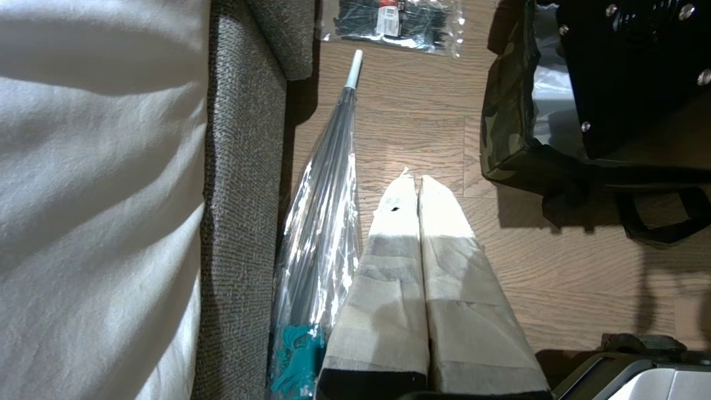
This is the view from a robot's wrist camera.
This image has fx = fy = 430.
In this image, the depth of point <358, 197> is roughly 668 mm.
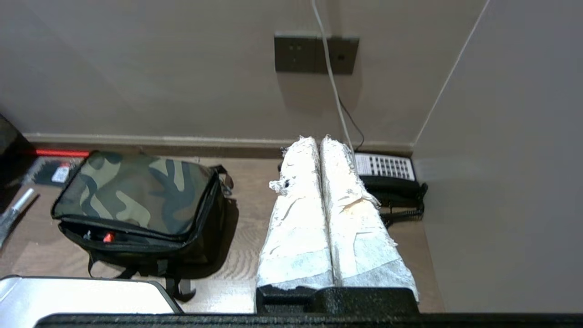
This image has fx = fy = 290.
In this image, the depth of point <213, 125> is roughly 845 mm.
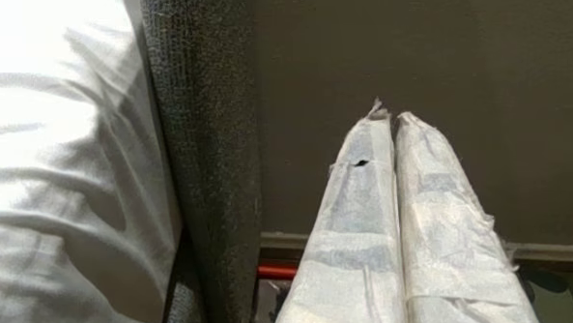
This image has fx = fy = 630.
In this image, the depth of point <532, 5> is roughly 705 mm.
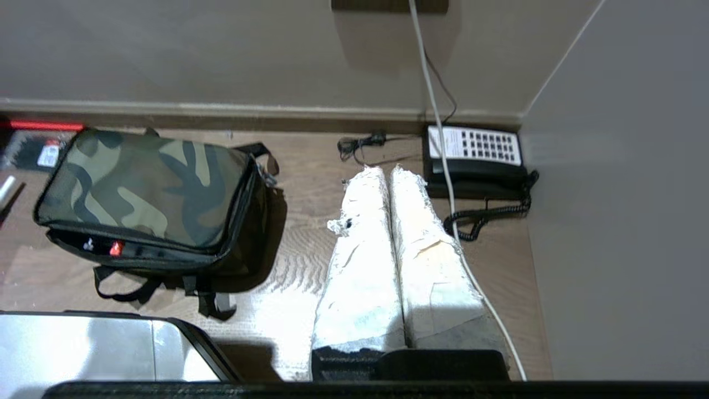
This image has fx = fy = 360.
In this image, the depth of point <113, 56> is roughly 667 mm.
